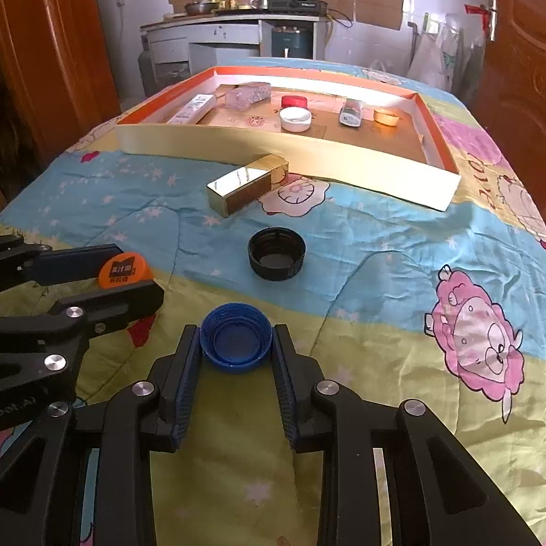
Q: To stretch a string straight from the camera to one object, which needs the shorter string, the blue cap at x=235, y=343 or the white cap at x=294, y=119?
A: The blue cap
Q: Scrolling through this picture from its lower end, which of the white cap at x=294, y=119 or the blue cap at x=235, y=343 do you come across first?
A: The blue cap
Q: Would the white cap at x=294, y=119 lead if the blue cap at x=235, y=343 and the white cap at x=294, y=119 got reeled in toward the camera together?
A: No
